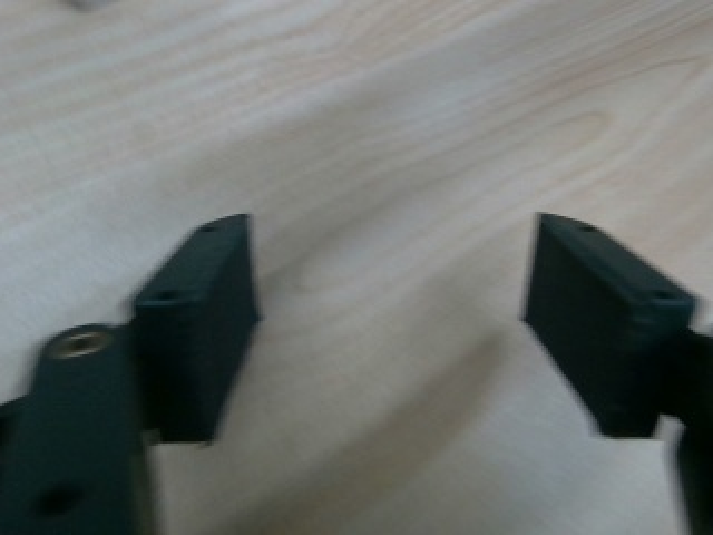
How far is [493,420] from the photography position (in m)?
0.11

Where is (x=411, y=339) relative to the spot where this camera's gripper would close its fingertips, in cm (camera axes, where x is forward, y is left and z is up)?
(0.4, -0.6, -2.1)

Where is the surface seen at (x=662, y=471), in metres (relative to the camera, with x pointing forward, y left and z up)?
(0.110, -0.071, -0.047)

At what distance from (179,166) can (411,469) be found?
0.285 ft

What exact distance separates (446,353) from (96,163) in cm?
9.2

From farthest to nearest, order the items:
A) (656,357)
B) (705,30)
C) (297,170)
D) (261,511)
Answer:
(705,30)
(297,170)
(261,511)
(656,357)

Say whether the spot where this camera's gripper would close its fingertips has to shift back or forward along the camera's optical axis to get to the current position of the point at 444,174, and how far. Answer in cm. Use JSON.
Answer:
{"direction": "forward", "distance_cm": 1.9}

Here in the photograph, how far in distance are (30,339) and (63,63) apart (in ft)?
0.22

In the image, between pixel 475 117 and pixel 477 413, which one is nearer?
pixel 477 413

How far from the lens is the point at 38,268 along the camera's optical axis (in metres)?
0.10

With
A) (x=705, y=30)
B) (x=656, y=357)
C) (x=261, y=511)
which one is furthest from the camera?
(x=705, y=30)

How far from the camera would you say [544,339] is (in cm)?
9.7

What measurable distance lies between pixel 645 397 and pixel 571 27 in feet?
0.41

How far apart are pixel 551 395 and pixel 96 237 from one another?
0.11 m

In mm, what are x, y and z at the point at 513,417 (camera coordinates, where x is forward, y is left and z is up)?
(109, -36, -34)

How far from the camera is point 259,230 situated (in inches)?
4.49

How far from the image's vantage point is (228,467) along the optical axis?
3.82 inches

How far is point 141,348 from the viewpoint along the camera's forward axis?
0.232 feet

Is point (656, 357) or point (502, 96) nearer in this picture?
point (656, 357)

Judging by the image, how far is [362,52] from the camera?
134 mm

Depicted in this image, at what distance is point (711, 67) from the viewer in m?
0.15

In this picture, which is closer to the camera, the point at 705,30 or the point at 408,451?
the point at 408,451

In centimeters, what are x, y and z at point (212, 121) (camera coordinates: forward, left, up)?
(12.0, 3.6, 3.6)

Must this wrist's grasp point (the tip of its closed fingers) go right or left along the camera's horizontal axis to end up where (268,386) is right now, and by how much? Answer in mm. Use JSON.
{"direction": "left", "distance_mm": 25}

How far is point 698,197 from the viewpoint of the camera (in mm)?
138

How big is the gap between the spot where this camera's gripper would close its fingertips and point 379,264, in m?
0.01

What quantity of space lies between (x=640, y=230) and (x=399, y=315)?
0.240 ft
